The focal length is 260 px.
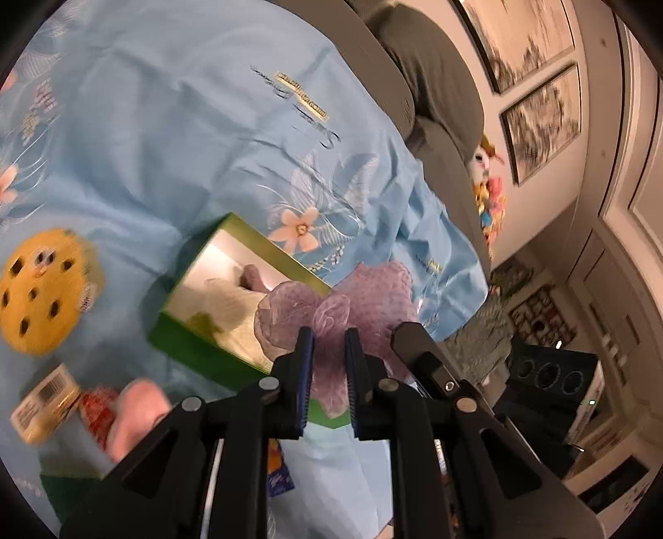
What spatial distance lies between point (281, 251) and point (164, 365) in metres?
0.229

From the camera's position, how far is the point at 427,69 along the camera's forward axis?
0.487m

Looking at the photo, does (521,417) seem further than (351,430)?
No

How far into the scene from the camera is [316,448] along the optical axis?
0.877ft

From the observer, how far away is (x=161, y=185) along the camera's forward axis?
260 mm

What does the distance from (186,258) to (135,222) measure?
0.309 ft

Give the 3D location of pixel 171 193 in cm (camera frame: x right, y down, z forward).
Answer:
(-21.0, -10.1, 27.3)

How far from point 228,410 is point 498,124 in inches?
52.00

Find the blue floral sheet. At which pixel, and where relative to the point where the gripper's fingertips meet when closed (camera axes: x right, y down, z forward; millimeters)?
(187, 125), offset (-174, -210, 101)

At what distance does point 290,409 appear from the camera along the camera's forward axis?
0.070 m

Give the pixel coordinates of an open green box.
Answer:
(232, 299)

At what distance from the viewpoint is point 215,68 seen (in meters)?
0.207

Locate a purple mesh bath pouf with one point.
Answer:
[365, 299]

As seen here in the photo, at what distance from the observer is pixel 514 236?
5.418ft

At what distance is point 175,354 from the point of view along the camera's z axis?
0.689ft

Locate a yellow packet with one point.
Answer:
(46, 402)

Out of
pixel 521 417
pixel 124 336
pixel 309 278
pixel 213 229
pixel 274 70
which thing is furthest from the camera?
pixel 309 278

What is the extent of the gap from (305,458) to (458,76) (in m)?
0.975

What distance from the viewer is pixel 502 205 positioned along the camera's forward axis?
1.203 meters

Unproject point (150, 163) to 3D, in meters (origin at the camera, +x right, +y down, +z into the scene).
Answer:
(-0.227, -0.134, 0.235)
